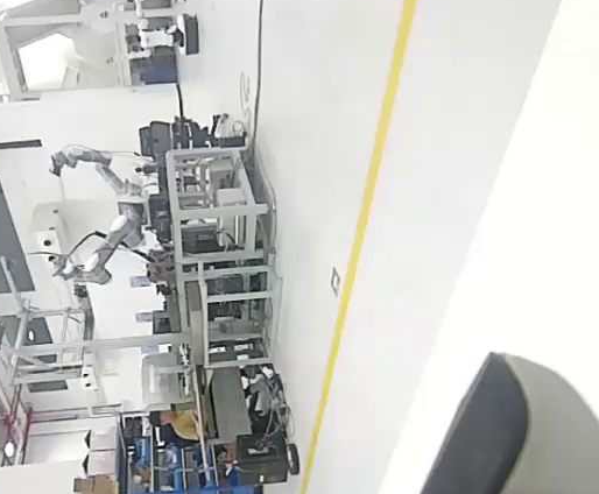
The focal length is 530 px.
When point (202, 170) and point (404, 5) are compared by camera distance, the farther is point (202, 170).
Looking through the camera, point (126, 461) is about 5.11 meters away.
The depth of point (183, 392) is 4.49 meters.
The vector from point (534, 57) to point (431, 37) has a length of 0.53 meters.
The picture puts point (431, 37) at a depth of 1.95 meters.
